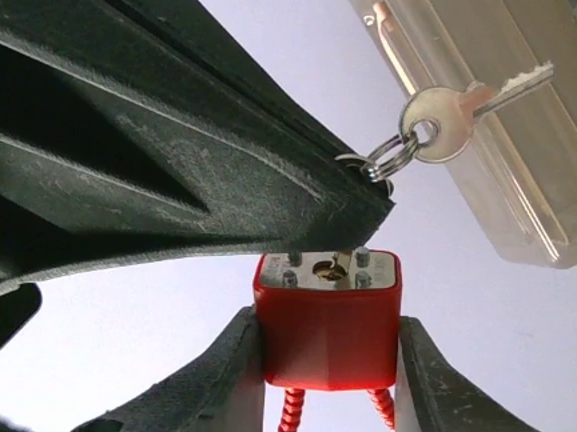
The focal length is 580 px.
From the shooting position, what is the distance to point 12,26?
0.321 ft

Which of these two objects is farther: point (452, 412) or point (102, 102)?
point (102, 102)

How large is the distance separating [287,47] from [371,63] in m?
0.103

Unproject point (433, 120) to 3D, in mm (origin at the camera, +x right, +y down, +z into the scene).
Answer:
(29, -19, 112)

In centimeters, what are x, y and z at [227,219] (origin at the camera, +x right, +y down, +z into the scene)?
(-1.2, 0.1, 12.4)

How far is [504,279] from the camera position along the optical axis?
666mm

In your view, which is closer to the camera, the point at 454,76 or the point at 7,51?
the point at 7,51

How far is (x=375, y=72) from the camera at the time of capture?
2.290ft

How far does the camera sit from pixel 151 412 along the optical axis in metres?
0.081

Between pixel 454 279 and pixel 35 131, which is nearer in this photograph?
pixel 35 131

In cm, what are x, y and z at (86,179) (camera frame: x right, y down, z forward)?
(-4.2, -0.7, 12.8)

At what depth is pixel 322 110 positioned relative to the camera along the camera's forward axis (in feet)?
2.318

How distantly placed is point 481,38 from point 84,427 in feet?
1.292

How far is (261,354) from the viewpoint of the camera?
10.7 centimetres

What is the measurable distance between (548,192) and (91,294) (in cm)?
55.0

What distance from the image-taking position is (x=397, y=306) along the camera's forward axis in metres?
0.126

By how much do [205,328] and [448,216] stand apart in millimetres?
323

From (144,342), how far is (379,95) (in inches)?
16.23

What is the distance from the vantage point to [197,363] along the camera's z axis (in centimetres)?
10.5

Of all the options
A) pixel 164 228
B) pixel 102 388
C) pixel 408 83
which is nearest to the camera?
pixel 164 228

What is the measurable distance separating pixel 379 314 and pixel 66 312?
68.0 cm

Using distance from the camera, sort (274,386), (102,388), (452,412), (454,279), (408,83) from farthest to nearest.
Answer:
(102,388) > (454,279) > (408,83) > (274,386) > (452,412)

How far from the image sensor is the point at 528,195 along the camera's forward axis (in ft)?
1.279
